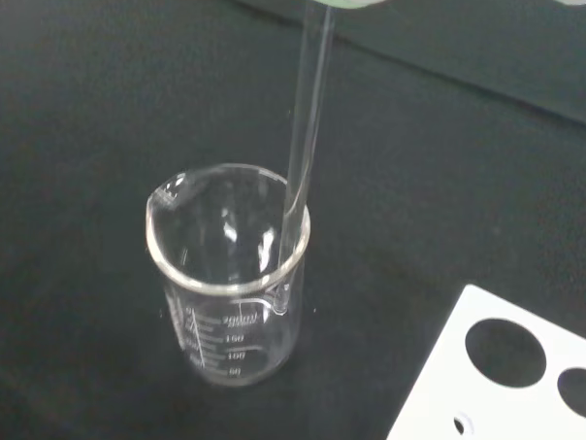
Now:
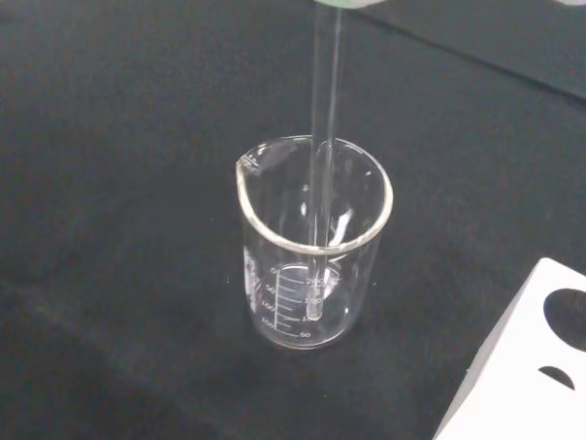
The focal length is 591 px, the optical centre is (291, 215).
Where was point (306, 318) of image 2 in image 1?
[231, 356]
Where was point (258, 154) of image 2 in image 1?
[175, 186]
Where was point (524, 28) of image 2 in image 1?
[471, 31]
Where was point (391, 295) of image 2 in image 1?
[330, 320]
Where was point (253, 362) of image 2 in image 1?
[184, 401]
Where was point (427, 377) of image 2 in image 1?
[365, 406]
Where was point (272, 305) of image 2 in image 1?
[195, 344]
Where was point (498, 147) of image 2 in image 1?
[442, 157]
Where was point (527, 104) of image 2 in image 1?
[472, 111]
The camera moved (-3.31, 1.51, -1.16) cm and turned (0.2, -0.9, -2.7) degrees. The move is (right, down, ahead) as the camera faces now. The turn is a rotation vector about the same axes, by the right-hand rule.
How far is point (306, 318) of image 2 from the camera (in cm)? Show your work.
Match in image 1: (231, 356)
Lens distortion: small
With the camera's turn undone = (231, 356) rotated by (-0.2, 0.9, 2.7) degrees = (234, 355)
Parallax in x = 234 − 306 = -72 px
Pixels from centre = 234 − 291 = -57 px
Depth = (focal length × move right − pixels from centre × move ahead) ÷ parallax = (591 × (-3.31) − (-57) × (-1.16)) ÷ (-72) = (-1956.21 − 66.12) ÷ (-72) = -2022.33 ÷ (-72) = 28.1 cm
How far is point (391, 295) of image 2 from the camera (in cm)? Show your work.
Match in image 1: (330, 320)
Lens distortion: small
With the camera's turn undone = (330, 320) rotated by (-0.2, 0.9, 2.7) degrees = (334, 324)
Parallax in x = 334 − 391 = -57 px
Pixels from centre = 334 − 291 = 43 px
Depth = (focal length × move right − pixels from centre × move ahead) ÷ parallax = (591 × (-3.31) − 43 × (-1.16)) ÷ (-57) = (-1956.21 − (-49.88)) ÷ (-57) = -1906.33 ÷ (-57) = 33.4 cm
